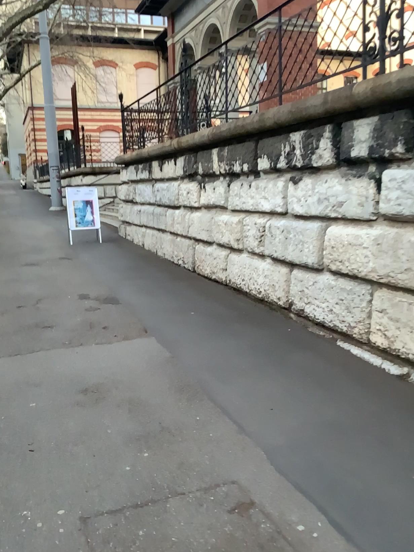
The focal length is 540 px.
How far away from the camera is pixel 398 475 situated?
2.56 meters

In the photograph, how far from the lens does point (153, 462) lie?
2714mm

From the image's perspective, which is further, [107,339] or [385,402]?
[107,339]

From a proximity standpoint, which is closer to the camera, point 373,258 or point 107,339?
point 373,258

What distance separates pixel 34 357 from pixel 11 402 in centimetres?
84

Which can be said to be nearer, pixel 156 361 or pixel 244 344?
pixel 156 361

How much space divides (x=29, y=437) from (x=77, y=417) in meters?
0.32

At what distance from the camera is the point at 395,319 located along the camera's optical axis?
12.5ft

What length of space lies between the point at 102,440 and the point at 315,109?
10.4 feet

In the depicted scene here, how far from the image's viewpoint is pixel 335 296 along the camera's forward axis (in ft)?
14.6

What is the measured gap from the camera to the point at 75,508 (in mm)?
2348

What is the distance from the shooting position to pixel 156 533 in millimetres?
2188

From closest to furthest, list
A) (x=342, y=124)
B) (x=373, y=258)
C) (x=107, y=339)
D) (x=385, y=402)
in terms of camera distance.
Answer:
(x=385, y=402) < (x=373, y=258) < (x=342, y=124) < (x=107, y=339)

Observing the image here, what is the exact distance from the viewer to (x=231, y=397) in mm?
3472

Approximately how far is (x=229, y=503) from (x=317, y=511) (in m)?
0.38

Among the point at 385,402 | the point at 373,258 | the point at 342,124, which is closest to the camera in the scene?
the point at 385,402

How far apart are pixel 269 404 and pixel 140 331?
1.86 meters

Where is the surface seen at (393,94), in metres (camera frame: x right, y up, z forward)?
(1.27, 1.24, 3.66)

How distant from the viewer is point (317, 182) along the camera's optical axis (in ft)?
15.4

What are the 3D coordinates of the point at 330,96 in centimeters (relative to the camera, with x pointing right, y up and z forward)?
(100, 145, 432)

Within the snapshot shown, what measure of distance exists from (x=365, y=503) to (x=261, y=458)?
1.86 feet

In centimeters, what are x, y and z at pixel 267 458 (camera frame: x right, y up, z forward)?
(30, -91, 274)

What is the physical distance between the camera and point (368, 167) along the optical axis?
407 cm
